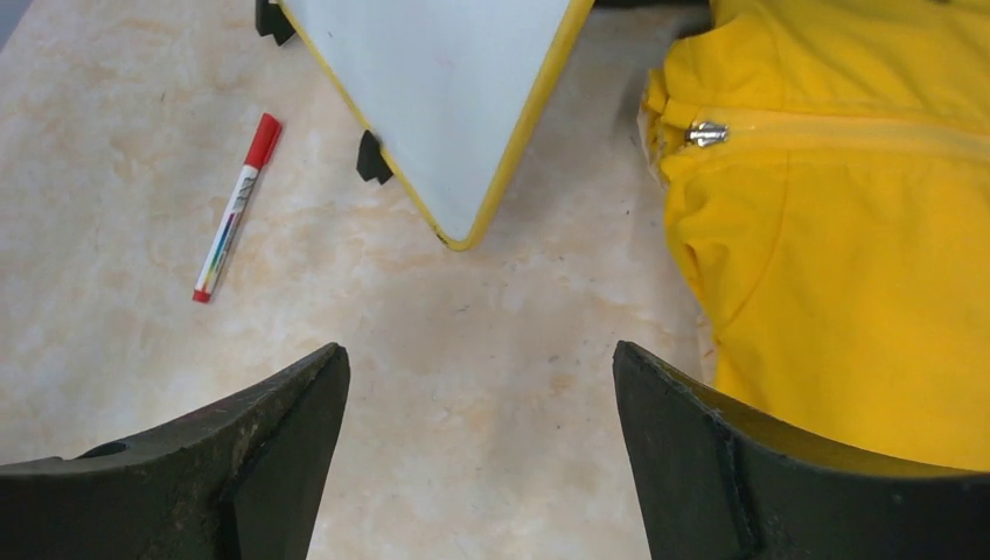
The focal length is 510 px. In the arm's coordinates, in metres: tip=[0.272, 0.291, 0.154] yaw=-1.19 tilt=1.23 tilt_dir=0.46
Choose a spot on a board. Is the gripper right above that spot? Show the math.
Board: pixel (441, 67)
Going straight down, the gripper lands at: (542, 405)
Offset right in the image ≈ -0.029 m
Offset up in the image ≈ 0.144 m
Image right, in the arm's axes = (cos(yaw), sin(yaw)) = (cos(-1.19), sin(-1.19)) = (0.372, -0.928)
Image up, in the arm's axes = (-sin(yaw), cos(yaw)) = (0.928, 0.372)
Move = offset right · image right + offset up · image up = -0.029 · (0.372, -0.928) + 0.144 · (0.928, 0.372) = (0.123, 0.080) m
Target = tip + move = (0.272, 0.291) + (0.123, 0.080) = (0.395, 0.371) m
Length of the move = √(0.123² + 0.080²) = 0.147 m
Lined up (within 0.02 m)? 0.147 ≥ 0.02, so no
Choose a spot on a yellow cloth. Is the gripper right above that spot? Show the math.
Yellow cloth: pixel (830, 209)
Going straight down, the gripper lands at: (542, 405)
Offset right in the image ≈ 0.130 m
Offset up in the image ≈ 0.066 m
Image right, in the arm's axes = (cos(yaw), sin(yaw)) = (cos(-1.19), sin(-1.19)) = (0.372, -0.928)
Image up, in the arm's axes = (-sin(yaw), cos(yaw)) = (0.928, 0.372)
Move = offset right · image right + offset up · image up = 0.130 · (0.372, -0.928) + 0.066 · (0.928, 0.372) = (0.110, -0.096) m
Target = tip + move = (0.272, 0.291) + (0.110, -0.096) = (0.382, 0.195) m
Length of the move = √(0.110² + (-0.096)²) = 0.146 m
Lined up (within 0.02 m)? 0.146 ≥ 0.02, so no
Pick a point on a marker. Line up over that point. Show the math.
Marker: pixel (270, 127)
Going straight down, the gripper lands at: (542, 405)
Offset right in the image ≈ -0.186 m
Offset up in the image ≈ 0.196 m
Image right, in the arm's axes = (cos(yaw), sin(yaw)) = (cos(-1.19), sin(-1.19)) = (0.372, -0.928)
Image up, in the arm's axes = (-sin(yaw), cos(yaw)) = (0.928, 0.372)
Move = offset right · image right + offset up · image up = -0.186 · (0.372, -0.928) + 0.196 · (0.928, 0.372) = (0.113, 0.246) m
Target = tip + move = (0.272, 0.291) + (0.113, 0.246) = (0.385, 0.537) m
Length of the move = √(0.113² + 0.246²) = 0.271 m
Already lined up (within 0.02 m)? 0.271 ≥ 0.02, so no
